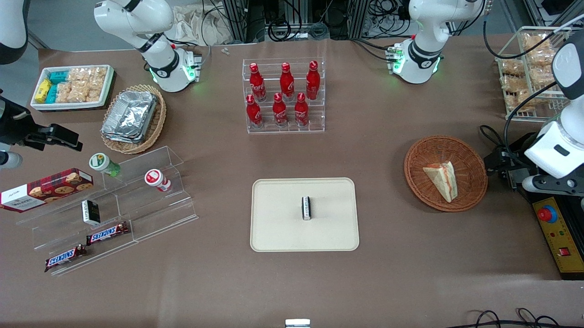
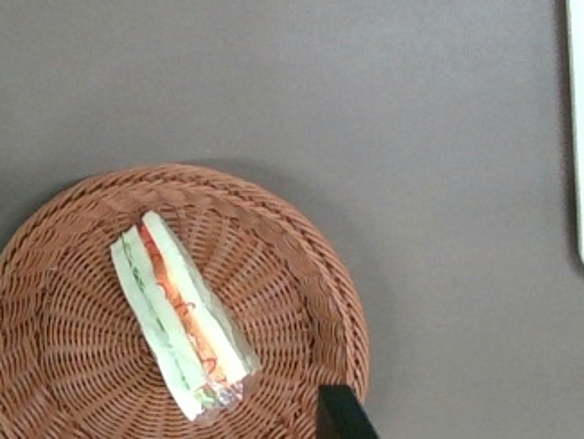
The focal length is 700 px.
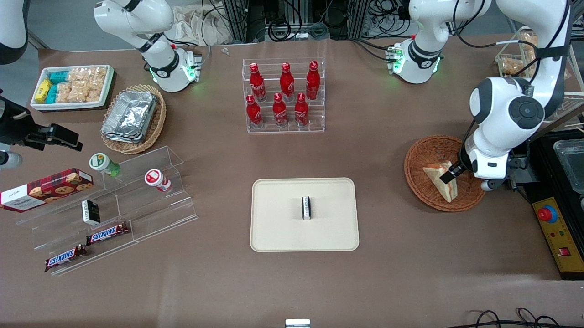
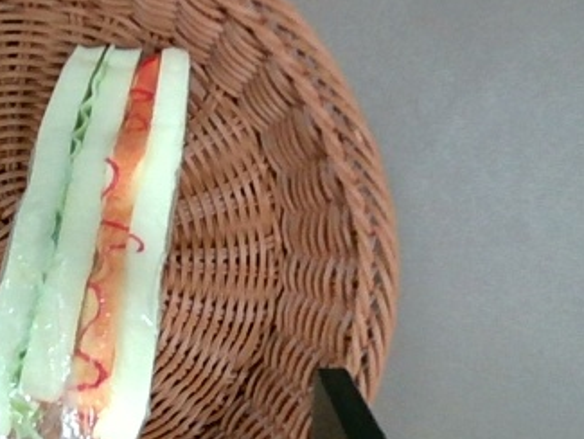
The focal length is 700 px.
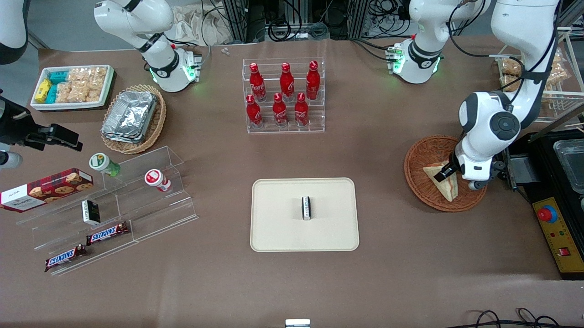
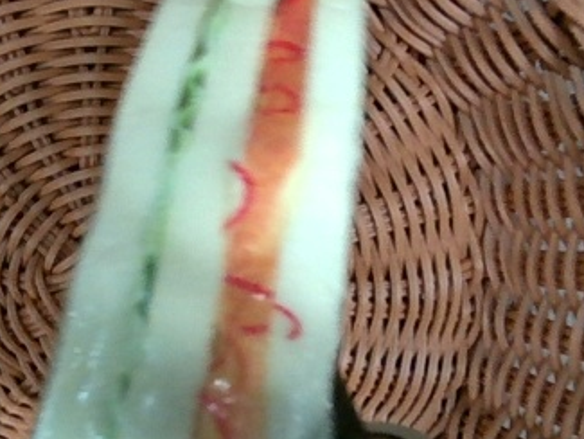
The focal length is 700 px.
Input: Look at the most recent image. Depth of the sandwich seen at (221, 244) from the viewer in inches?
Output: 5.6
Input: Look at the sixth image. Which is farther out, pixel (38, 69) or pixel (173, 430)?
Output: pixel (38, 69)
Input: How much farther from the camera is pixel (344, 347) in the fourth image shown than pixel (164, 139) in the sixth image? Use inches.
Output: 4.9
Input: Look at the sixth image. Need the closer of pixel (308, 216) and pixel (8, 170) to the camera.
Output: pixel (308, 216)
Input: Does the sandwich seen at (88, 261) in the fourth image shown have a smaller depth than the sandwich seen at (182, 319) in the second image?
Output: Yes.
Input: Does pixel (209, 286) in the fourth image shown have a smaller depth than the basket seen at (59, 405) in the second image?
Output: Yes.
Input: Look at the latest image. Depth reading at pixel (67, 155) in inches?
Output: 7.6
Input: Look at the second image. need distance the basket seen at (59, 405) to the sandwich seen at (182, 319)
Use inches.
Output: 6.5
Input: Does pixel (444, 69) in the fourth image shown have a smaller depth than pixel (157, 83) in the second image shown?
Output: Yes.
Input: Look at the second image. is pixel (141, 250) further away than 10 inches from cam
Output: Yes.
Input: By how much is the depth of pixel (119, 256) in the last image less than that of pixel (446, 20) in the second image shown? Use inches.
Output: 15.5
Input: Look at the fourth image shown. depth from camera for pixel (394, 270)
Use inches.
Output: 10.5
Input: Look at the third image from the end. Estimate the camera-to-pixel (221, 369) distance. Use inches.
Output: 12.3
